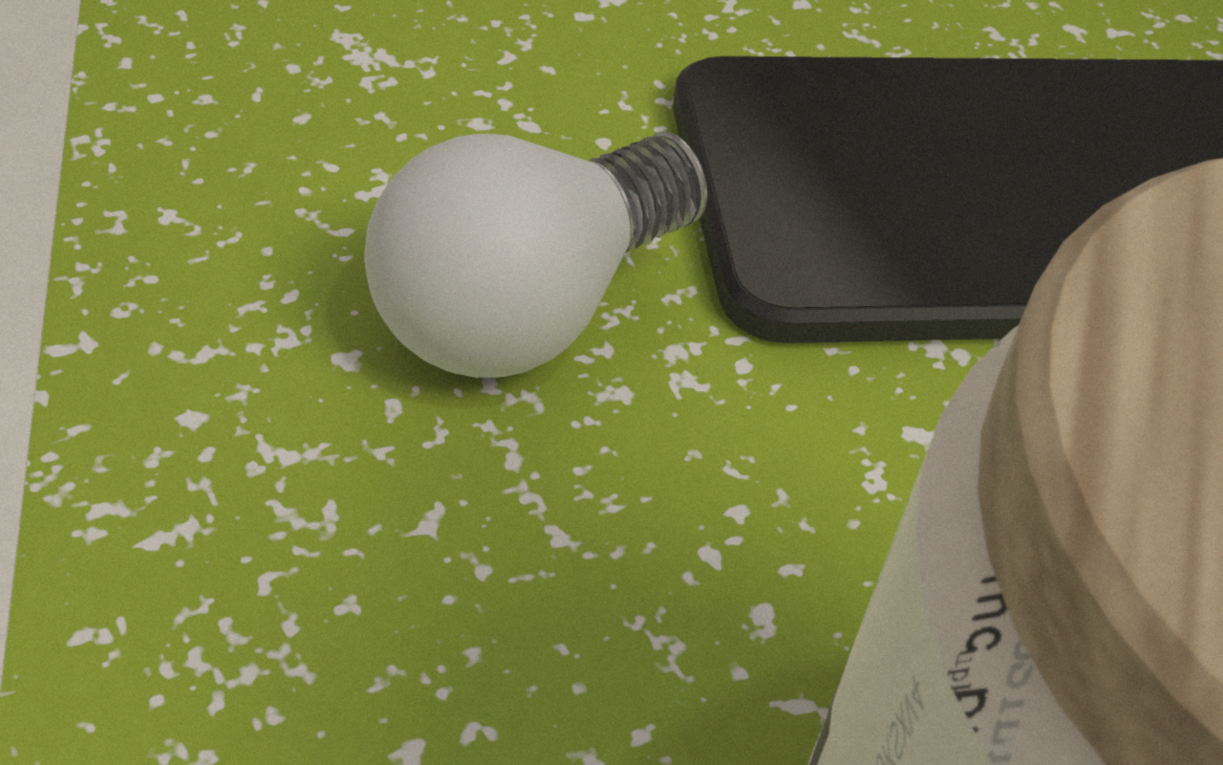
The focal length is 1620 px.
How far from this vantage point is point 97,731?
0.217 m

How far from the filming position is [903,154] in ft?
1.006

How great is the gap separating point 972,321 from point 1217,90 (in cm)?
9.4

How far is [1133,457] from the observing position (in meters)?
0.118

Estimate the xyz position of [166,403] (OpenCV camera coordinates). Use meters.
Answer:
(-0.071, 0.003, 0.257)

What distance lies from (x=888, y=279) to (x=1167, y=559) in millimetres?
174

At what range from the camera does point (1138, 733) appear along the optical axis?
11.1 centimetres

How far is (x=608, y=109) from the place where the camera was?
320 mm

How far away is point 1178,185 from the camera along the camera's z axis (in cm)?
14.0

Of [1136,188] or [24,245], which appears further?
[24,245]

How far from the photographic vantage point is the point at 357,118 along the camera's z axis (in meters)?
0.310

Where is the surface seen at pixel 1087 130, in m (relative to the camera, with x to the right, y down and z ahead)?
(0.093, -0.049, 0.318)

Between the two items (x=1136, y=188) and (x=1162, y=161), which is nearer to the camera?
(x=1136, y=188)

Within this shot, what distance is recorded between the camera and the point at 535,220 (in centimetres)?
24.3

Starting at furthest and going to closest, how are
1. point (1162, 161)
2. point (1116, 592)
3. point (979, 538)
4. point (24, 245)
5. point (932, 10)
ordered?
point (932, 10) > point (1162, 161) > point (24, 245) > point (979, 538) > point (1116, 592)

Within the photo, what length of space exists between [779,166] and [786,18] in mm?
61

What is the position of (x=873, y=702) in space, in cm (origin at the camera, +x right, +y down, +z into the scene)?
(2.4, 2.9, 14.6)

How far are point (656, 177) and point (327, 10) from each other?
0.336 ft

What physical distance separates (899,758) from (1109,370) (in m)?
0.039

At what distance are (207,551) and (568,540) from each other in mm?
54

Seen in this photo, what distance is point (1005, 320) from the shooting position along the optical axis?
11.08 inches

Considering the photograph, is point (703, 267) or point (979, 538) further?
point (703, 267)

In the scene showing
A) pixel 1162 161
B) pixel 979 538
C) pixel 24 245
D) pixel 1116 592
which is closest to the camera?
pixel 1116 592
